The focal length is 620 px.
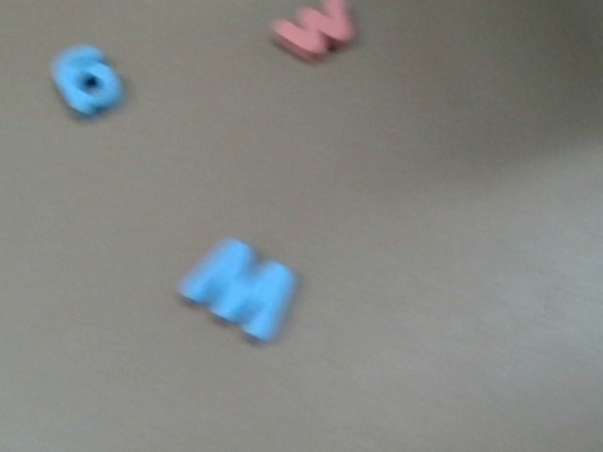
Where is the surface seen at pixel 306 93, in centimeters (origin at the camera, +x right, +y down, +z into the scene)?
(0.2, -6.0, 29.3)

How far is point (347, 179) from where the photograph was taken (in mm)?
273

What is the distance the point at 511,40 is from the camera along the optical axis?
11.99 inches

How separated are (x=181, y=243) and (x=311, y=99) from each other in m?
0.090

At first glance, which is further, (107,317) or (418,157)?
(418,157)

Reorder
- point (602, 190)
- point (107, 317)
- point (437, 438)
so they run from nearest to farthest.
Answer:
point (437, 438) < point (107, 317) < point (602, 190)

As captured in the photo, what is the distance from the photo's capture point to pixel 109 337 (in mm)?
244

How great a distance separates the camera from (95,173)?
0.276 m

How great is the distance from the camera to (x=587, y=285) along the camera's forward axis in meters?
0.251

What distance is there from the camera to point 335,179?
0.273 meters

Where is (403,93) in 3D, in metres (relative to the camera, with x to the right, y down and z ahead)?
(0.047, -0.060, 0.292)

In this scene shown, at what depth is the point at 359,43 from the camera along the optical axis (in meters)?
0.304

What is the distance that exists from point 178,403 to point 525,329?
14.0cm

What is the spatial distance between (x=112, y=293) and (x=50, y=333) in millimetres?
29

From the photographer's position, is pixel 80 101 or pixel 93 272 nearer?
pixel 93 272

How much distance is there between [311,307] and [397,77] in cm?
11.9

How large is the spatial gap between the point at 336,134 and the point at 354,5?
75 mm

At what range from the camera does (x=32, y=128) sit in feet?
0.940

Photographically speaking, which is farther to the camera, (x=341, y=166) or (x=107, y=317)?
(x=341, y=166)

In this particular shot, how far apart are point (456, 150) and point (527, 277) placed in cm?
6.4

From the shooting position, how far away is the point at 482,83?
0.294 m

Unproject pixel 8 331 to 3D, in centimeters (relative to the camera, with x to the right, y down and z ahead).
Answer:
(-11.7, 4.2, 24.5)

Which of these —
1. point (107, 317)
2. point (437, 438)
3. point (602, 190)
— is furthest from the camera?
point (602, 190)
